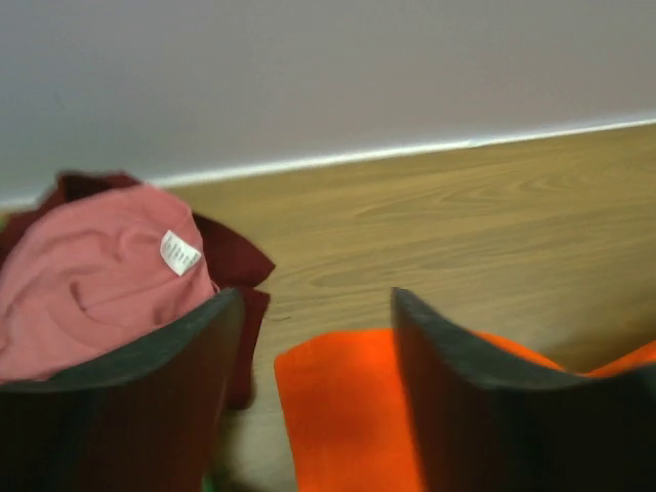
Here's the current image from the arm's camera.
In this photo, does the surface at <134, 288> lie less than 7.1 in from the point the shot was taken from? nope
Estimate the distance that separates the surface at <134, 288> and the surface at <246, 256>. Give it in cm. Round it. 12 cm
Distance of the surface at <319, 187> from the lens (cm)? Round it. 46 cm
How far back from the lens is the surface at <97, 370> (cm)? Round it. 7 cm
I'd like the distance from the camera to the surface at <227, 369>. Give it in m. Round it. 0.13 m
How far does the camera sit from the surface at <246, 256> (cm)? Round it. 40 cm
